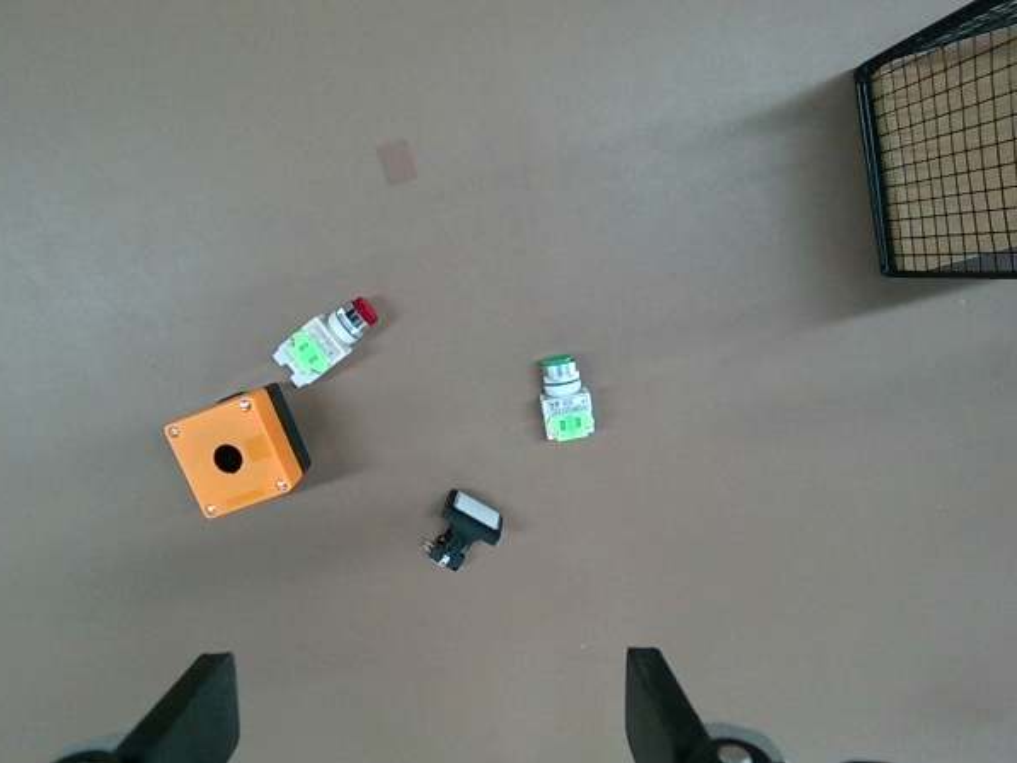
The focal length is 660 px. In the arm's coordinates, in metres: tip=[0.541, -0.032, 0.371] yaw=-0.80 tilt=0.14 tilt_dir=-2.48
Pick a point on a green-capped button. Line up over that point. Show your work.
Green-capped button: at (564, 401)
Where the gripper would land: (471, 386)
Error right in the picture ~ 0.073 m
Error up in the picture ~ -0.008 m
Picture right, in the arm's axes = (cos(yaw), sin(yaw)) = (cos(-0.80), sin(-0.80)) = (0.697, -0.717)
Picture up, in the arm's axes = (-sin(yaw), cos(yaw)) = (0.717, 0.697)
Move = error right * picture right + error up * picture up = 0.073 * (0.697, -0.717) + (-0.008) * (0.717, 0.697) = (0.045, -0.058) m
Target = tip + move = (0.541, -0.032) + (0.045, -0.058) = (0.586, -0.090) m
Length of the move = sqrt(0.045**2 + (-0.058)**2) = 0.073 m
Lined up to begin with (within 0.02 m)? 0.073 >= 0.02, so no
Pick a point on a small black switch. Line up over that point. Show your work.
Small black switch: at (464, 528)
Where the gripper would land: (471, 386)
Error right in the picture ~ -0.008 m
Error up in the picture ~ -0.108 m
Picture right, in the arm's axes = (cos(yaw), sin(yaw)) = (cos(-0.80), sin(-0.80)) = (0.697, -0.717)
Picture up, in the arm's axes = (-sin(yaw), cos(yaw)) = (0.717, 0.697)
Move = error right * picture right + error up * picture up = -0.008 * (0.697, -0.717) + (-0.108) * (0.717, 0.697) = (-0.083, -0.070) m
Target = tip + move = (0.541, -0.032) + (-0.083, -0.070) = (0.458, -0.102) m
Length of the move = sqrt((-0.083)**2 + (-0.070)**2) = 0.109 m
Lined up to begin with (within 0.02 m)? 0.109 >= 0.02, so no
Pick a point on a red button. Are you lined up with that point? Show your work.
Red button: at (327, 336)
Where the gripper would land: (471, 386)
Error right in the picture ~ -0.107 m
Error up in the picture ~ 0.044 m
Picture right, in the arm's axes = (cos(yaw), sin(yaw)) = (cos(-0.80), sin(-0.80)) = (0.697, -0.717)
Picture up, in the arm's axes = (-sin(yaw), cos(yaw)) = (0.717, 0.697)
Move = error right * picture right + error up * picture up = -0.107 * (0.697, -0.717) + 0.044 * (0.717, 0.697) = (-0.043, 0.107) m
Target = tip + move = (0.541, -0.032) + (-0.043, 0.107) = (0.498, 0.075) m
Length of the move = sqrt((-0.043)**2 + 0.107**2) = 0.115 m
Lined up (within 0.02 m)? 0.115 >= 0.02, so no
